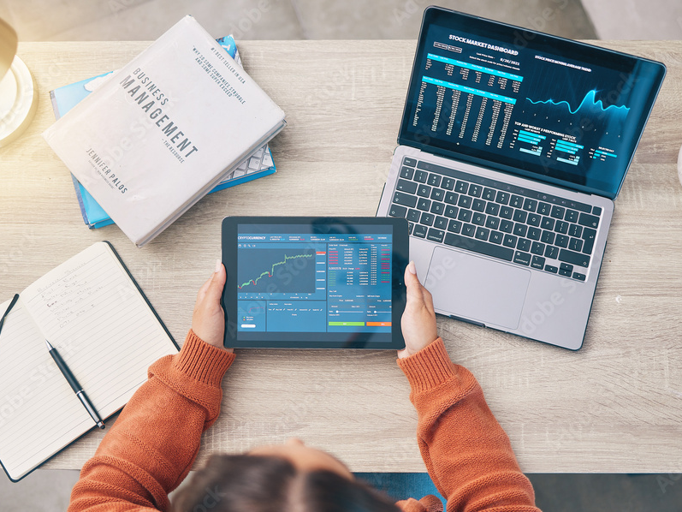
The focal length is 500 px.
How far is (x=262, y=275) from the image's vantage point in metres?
0.89

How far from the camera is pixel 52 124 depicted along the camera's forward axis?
98 cm

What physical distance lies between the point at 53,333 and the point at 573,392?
96 cm

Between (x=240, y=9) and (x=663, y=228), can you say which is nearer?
(x=663, y=228)

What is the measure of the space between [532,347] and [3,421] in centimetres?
97

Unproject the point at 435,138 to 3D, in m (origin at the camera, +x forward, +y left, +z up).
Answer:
(0.93, -0.18, 0.22)

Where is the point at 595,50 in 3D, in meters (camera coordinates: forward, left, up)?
(0.82, -0.42, 0.34)

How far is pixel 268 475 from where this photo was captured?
658mm

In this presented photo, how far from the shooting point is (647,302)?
921mm

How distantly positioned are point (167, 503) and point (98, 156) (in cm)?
63

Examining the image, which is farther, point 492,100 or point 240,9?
point 240,9

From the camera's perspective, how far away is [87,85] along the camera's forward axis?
3.18 feet

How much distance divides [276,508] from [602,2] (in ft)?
6.12

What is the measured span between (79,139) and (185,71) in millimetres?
226

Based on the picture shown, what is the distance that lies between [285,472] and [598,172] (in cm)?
73

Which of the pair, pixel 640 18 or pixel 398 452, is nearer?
pixel 398 452

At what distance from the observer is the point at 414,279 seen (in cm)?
88

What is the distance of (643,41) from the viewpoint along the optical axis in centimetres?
97

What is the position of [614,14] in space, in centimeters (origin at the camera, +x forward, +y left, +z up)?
(167, -93, 81)

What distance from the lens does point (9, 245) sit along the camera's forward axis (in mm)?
975

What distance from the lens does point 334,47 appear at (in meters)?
1.01
